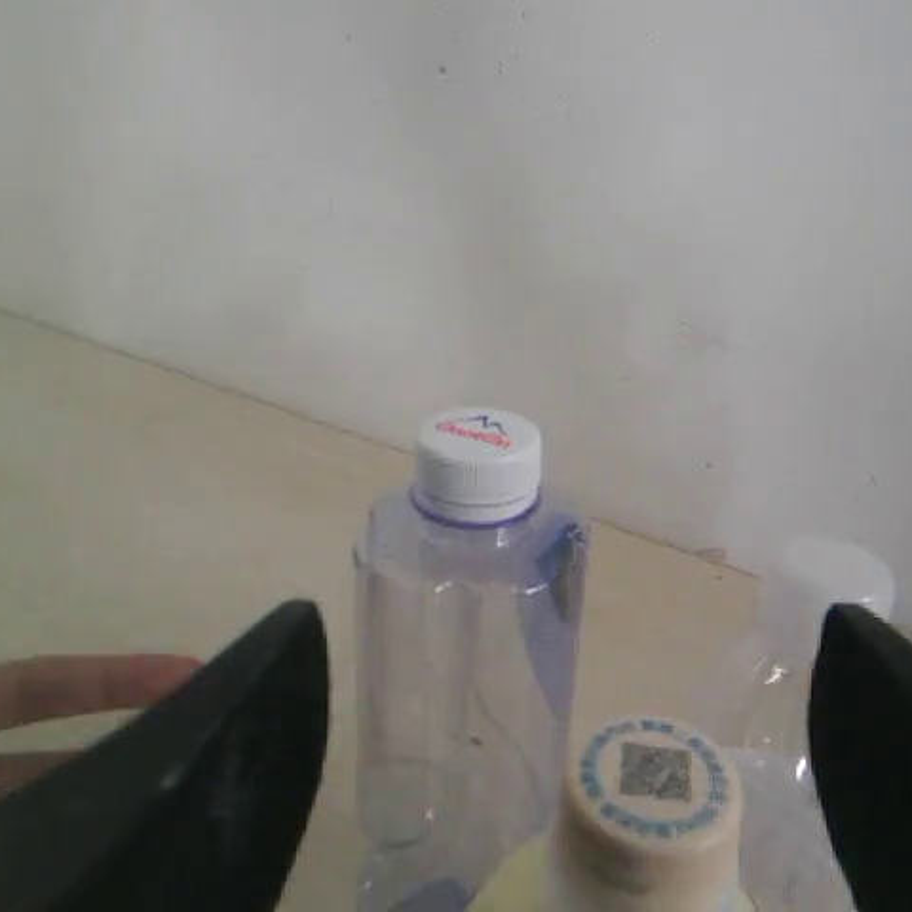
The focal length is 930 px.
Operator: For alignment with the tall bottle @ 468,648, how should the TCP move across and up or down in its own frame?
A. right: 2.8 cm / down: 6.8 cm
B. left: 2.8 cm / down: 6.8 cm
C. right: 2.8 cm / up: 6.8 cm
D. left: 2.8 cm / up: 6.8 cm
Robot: B.
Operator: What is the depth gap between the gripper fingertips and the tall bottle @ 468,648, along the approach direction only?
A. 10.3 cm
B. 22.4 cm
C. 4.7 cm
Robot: A.
